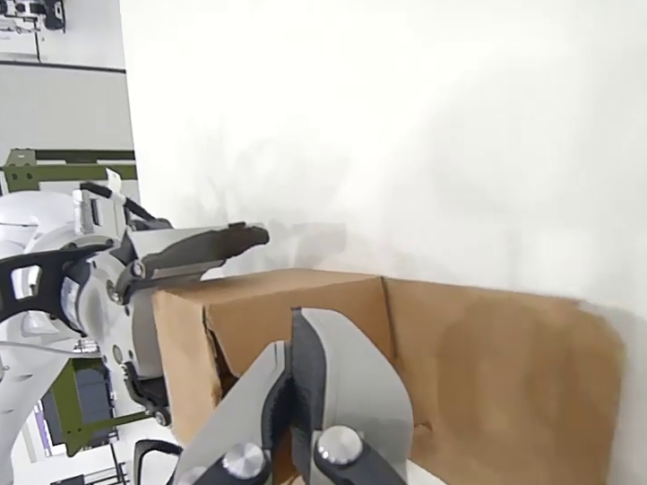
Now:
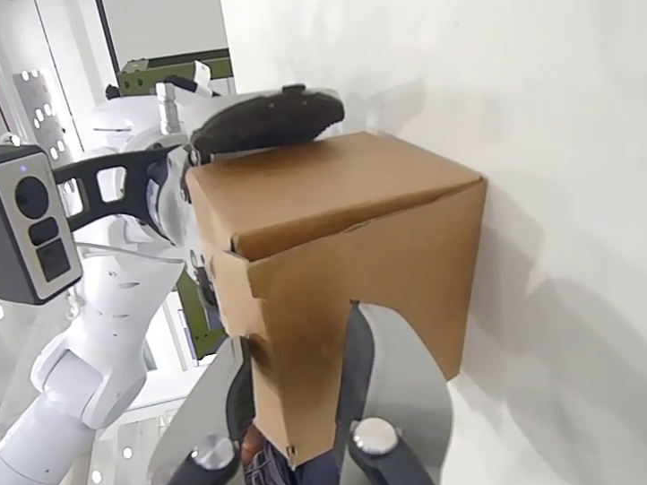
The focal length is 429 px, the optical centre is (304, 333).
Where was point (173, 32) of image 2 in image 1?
[56, 122]
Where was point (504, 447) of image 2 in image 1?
out of view
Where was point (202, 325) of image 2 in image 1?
[73, 420]
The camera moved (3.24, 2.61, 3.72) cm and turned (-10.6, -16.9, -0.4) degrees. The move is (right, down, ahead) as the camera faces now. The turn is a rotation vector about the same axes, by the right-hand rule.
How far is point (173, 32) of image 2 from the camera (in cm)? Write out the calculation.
Same point in image 1: (56, 122)
Lens distortion: too large to triangulate
Estimated depth ≈ 138.6 cm
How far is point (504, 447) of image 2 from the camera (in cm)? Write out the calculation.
Same point in image 1: out of view, so can't triangulate
Estimated depth ≈ 14.5 cm
